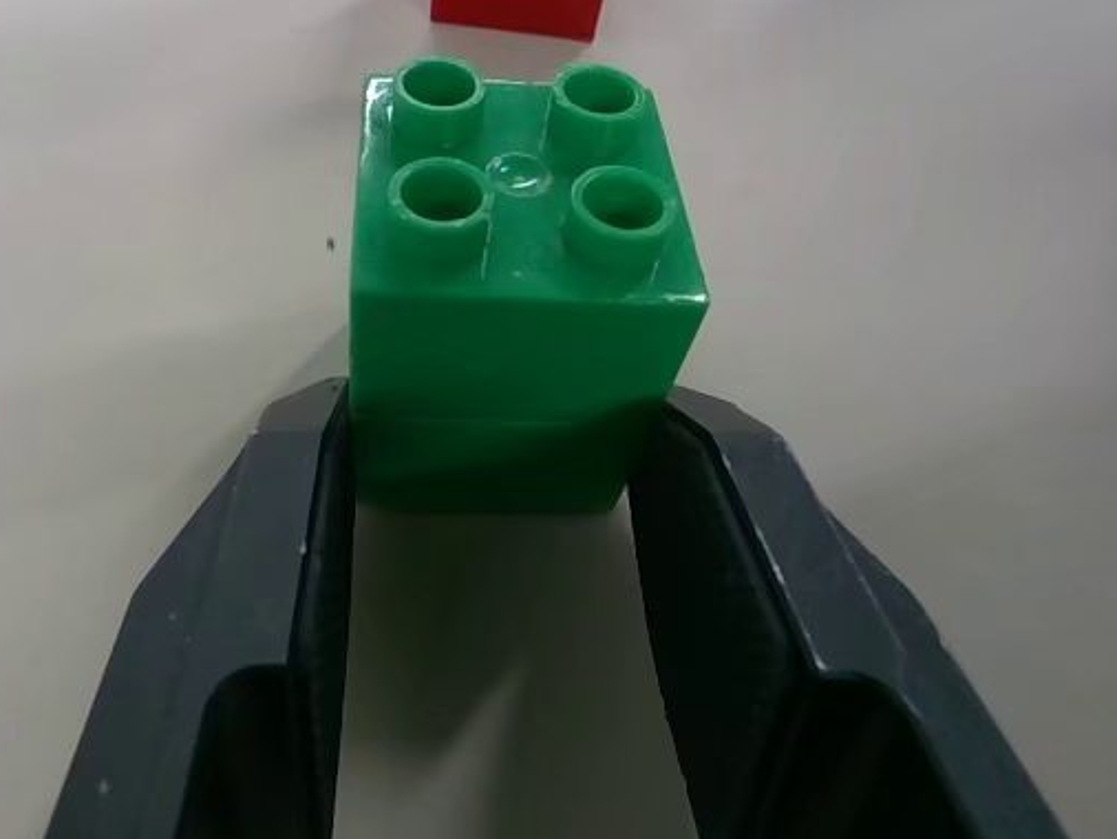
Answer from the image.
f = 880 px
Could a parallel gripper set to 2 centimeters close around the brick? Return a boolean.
false

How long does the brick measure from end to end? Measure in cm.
4.9

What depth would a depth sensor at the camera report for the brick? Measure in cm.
8.0

